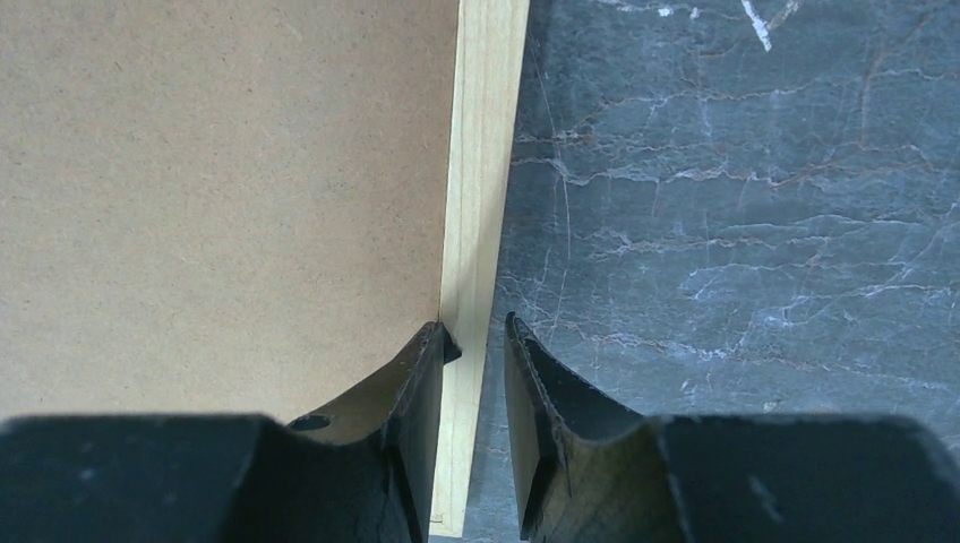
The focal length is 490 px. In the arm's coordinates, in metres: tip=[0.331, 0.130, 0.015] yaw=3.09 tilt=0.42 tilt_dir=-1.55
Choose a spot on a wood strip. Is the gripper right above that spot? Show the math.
Wood strip: at (478, 191)
Spot straight below the gripper: (472, 321)
Gap right in the picture ~ 0.001 m
Gap up in the picture ~ 0.041 m
Picture right, in the arm's axes = (cos(yaw), sin(yaw)) = (cos(3.09), sin(3.09)) = (-0.999, 0.052)
Picture up, in the arm's axes = (-sin(yaw), cos(yaw)) = (-0.052, -0.999)
Move = gap right * picture right + gap up * picture up = 0.001 * (-0.999, 0.052) + 0.041 * (-0.052, -0.999) = (-0.003, -0.041) m
New position = tip + move = (0.331, 0.130) + (-0.003, -0.041) = (0.328, 0.089) m
Distance to move = sqrt((-0.003)**2 + (-0.041)**2) = 0.041 m
Lined up (within 0.02 m)? 0.041 >= 0.02, so no
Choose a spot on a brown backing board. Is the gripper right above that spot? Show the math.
Brown backing board: at (224, 130)
Spot straight below the gripper: (472, 321)
Gap right in the picture ~ -0.067 m
Gap up in the picture ~ 0.058 m
Picture right, in the arm's axes = (cos(yaw), sin(yaw)) = (cos(3.09), sin(3.09)) = (-0.999, 0.052)
Picture up, in the arm's axes = (-sin(yaw), cos(yaw)) = (-0.052, -0.999)
Move = gap right * picture right + gap up * picture up = -0.067 * (-0.999, 0.052) + 0.058 * (-0.052, -0.999) = (0.064, -0.061) m
New position = tip + move = (0.331, 0.130) + (0.064, -0.061) = (0.395, 0.069) m
Distance to move = sqrt(0.064**2 + (-0.061)**2) = 0.088 m
Lined up (within 0.02 m)? 0.088 >= 0.02, so no
